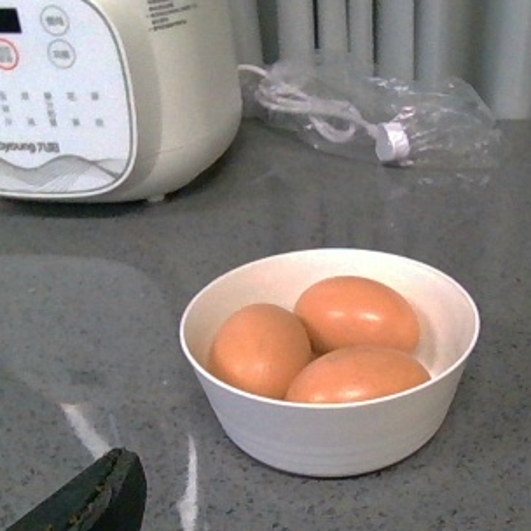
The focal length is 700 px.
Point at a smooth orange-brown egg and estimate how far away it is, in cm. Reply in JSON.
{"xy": [358, 315], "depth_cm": 29.6}
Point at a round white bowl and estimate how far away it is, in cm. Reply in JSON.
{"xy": [329, 434], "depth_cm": 23.9}
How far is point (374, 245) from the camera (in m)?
0.45
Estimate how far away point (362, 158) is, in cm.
59.7
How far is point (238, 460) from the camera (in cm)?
27.4
